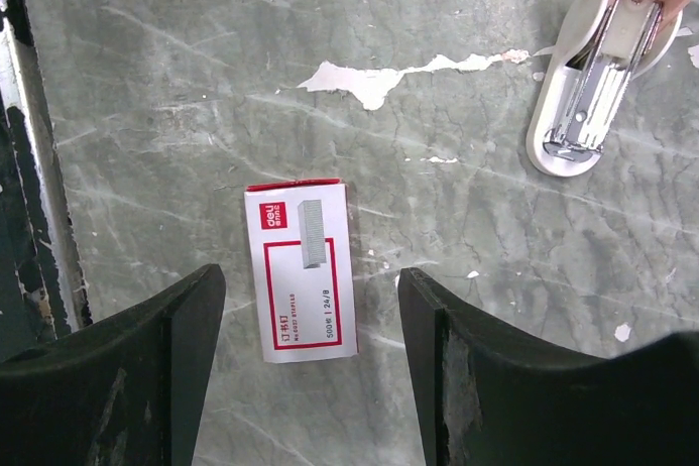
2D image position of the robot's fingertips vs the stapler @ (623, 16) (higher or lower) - Lower
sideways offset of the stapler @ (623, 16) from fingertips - Right by 4.1 inches
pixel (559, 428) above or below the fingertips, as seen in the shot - Below
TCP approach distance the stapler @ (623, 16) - 2.5 inches
